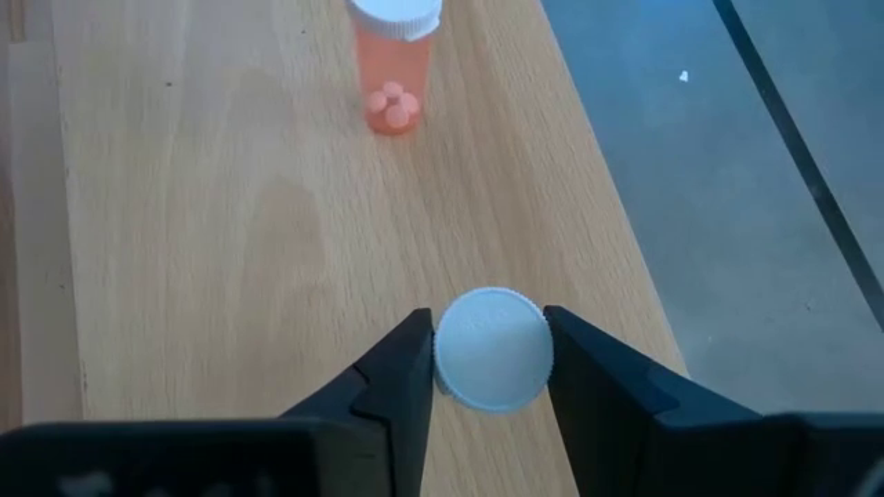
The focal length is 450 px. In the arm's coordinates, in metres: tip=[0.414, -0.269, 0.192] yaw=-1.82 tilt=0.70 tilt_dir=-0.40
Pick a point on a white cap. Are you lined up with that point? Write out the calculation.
White cap: at (492, 345)
Where the gripper would land, going straight down: (495, 324)
Gap right in the picture ≈ -0.003 m
Gap up in the picture ≈ -0.007 m
Picture right, in the arm's axes = (cos(yaw), sin(yaw)) = (cos(-1.82), sin(-1.82)) = (-0.247, -0.969)
Picture up, in the arm's axes = (-sin(yaw), cos(yaw)) = (0.969, -0.247)
Move = gap right × picture right + gap up × picture up = -0.003 × (-0.247, -0.969) + (-0.007) × (0.969, -0.247) = (-0.006, 0.005) m
Goal = tip + move = (0.414, -0.269) + (-0.006, 0.005) = (0.408, -0.264) m
Length of the move = √((-0.006)² + 0.005²) = 0.008 m
Lined up (within 0.02 m)? 0.008 < 0.02, so yes
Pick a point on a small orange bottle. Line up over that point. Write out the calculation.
Small orange bottle: at (397, 22)
Where the gripper would land, going straight down: (495, 324)
Gap right in the picture ≈ -0.028 m
Gap up in the picture ≈ 0.077 m
Picture right, in the arm's axes = (cos(yaw), sin(yaw)) = (cos(-1.82), sin(-1.82)) = (-0.247, -0.969)
Picture up, in the arm's axes = (-sin(yaw), cos(yaw)) = (0.969, -0.247)
Move = gap right × picture right + gap up × picture up = -0.028 × (-0.247, -0.969) + 0.077 × (0.969, -0.247) = (0.082, 0.008) m
Goal = tip + move = (0.414, -0.269) + (0.082, 0.008) = (0.496, -0.261) m
Length of the move = √(0.082² + 0.008²) = 0.082 m
Lined up to begin with (within 0.02 m)? 0.082 ≥ 0.02, so no
